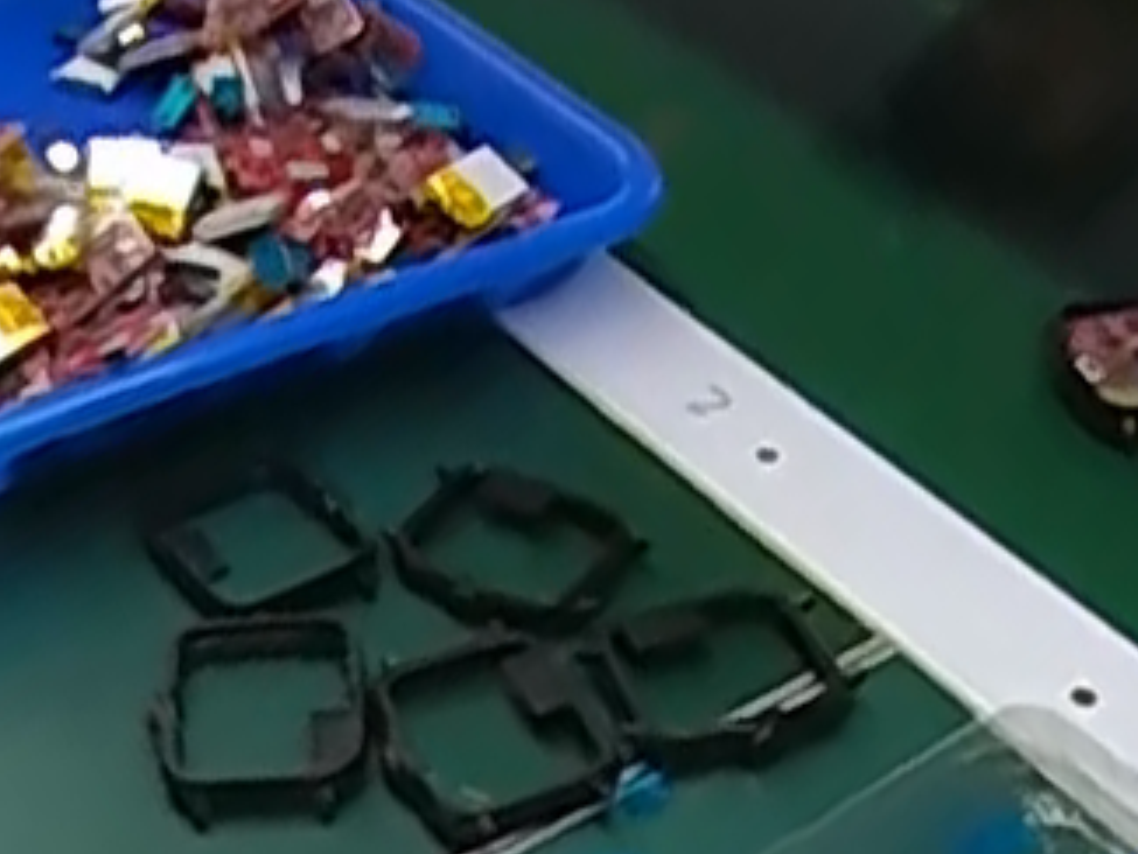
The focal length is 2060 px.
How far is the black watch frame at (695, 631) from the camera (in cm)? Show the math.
Endpoints: (620, 729), (814, 632)
Actual size ≈ 4.0 cm
Apparent size = √((814 - 620)² + (729 - 632)²) = 217 px
Depth = focal length × actual size / apparent size = 2060 × 4.0 / 217 = 38.0 cm
